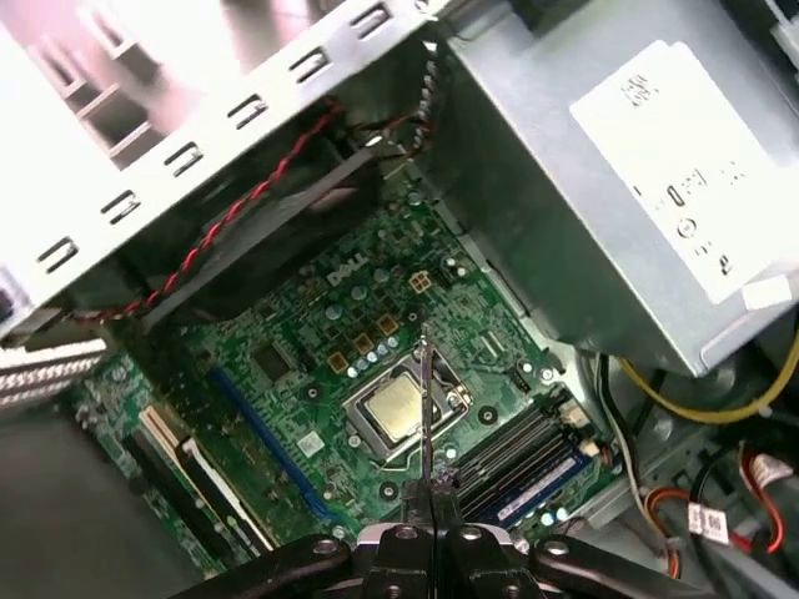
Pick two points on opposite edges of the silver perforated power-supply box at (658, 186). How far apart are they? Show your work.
Real size ~ 15.5 cm
Endpoints: (440, 179), (790, 191)
Size in pixels = sqrt((790 - 440)**2 + (191 - 179)**2) = 350 px
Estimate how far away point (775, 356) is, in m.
0.29
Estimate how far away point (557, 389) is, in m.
0.30
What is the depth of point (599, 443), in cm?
29.8
